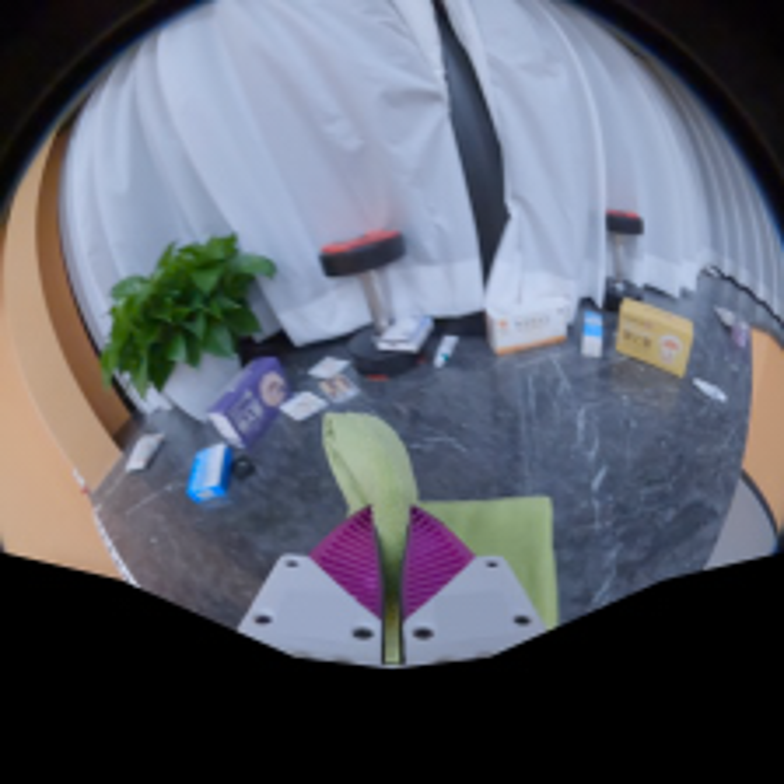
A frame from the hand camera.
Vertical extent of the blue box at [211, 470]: 3 centimetres
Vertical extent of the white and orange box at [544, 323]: 7 centimetres
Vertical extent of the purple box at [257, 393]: 9 centimetres
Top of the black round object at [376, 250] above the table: 26 centimetres
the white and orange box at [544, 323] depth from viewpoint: 55 centimetres
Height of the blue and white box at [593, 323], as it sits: 4 centimetres
